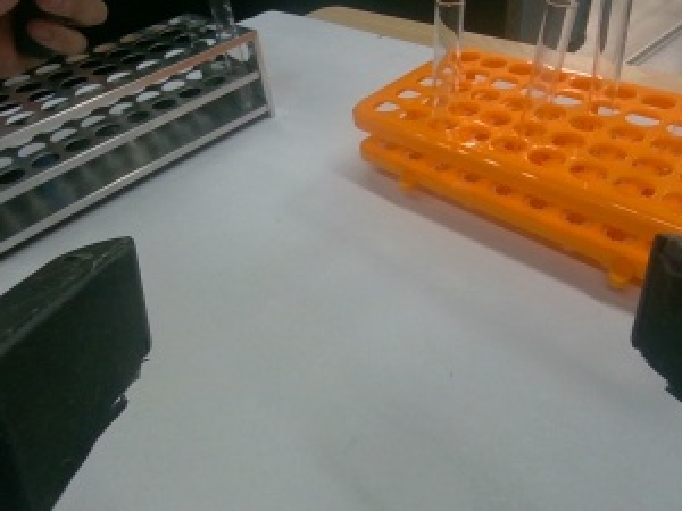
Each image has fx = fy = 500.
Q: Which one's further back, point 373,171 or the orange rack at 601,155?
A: point 373,171
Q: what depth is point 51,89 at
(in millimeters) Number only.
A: 345
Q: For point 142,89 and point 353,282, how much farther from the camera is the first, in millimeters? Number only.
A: 102
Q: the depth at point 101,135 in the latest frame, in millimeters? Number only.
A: 353
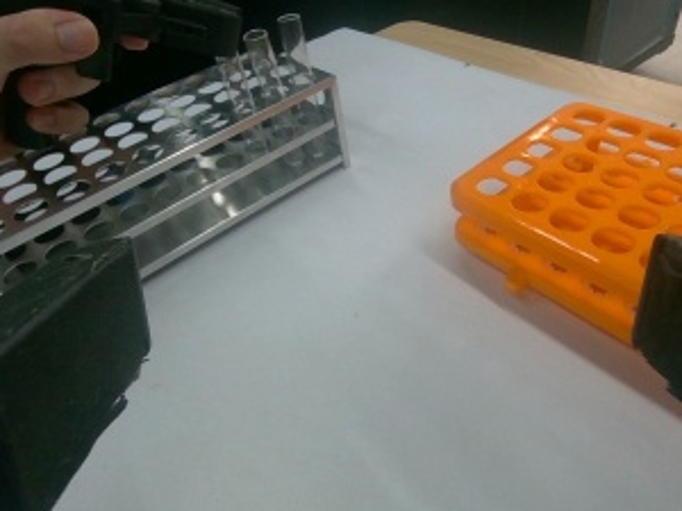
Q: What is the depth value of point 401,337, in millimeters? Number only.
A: 260
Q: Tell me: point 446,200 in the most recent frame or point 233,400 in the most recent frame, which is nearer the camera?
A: point 233,400 in the most recent frame
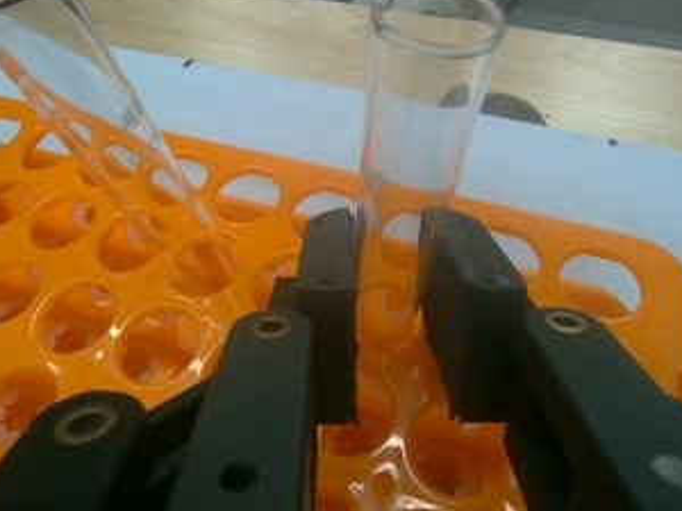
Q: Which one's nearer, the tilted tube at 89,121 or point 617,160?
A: tilted tube at 89,121
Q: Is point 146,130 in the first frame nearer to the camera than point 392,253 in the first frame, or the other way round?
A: point 392,253 in the first frame
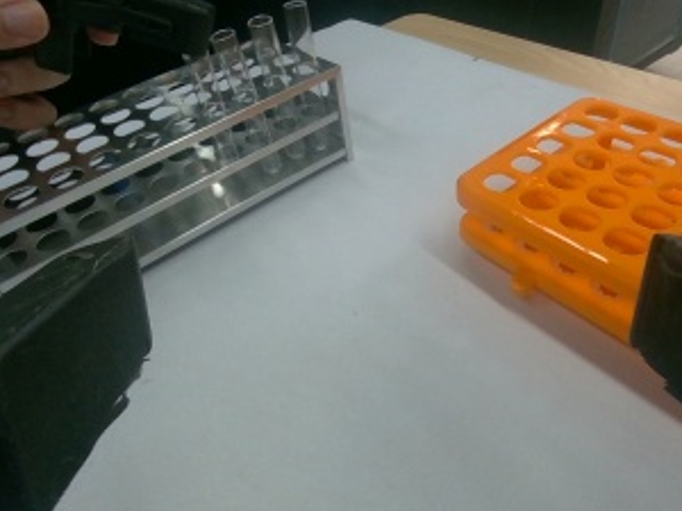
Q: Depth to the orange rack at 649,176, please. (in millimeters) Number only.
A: 240
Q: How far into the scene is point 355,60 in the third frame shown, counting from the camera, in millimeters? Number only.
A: 273
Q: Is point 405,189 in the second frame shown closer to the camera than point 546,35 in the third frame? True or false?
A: false
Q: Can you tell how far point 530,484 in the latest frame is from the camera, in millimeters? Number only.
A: 190
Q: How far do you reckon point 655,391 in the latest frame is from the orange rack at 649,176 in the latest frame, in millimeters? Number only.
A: 105
